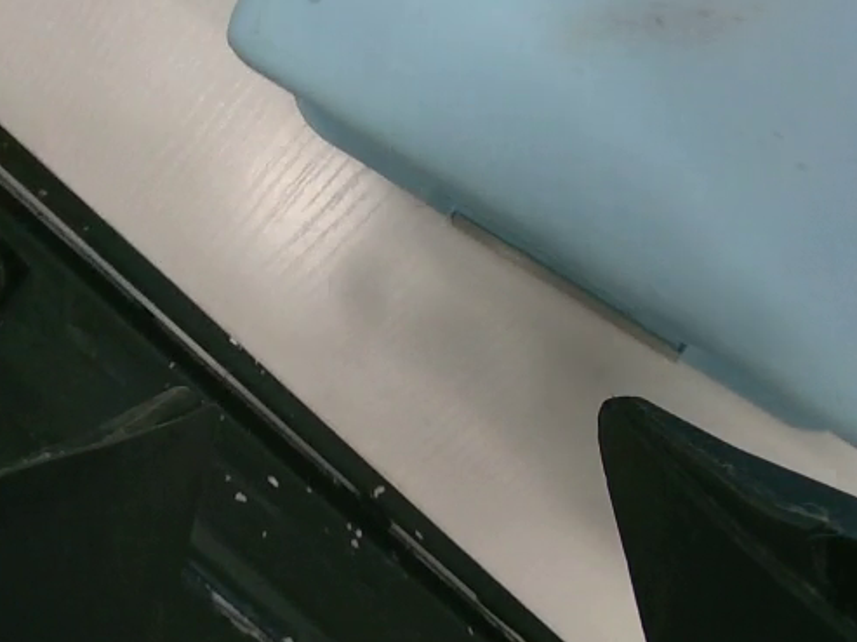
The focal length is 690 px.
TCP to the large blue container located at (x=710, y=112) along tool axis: 2 cm
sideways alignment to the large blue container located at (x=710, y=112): right 5 cm
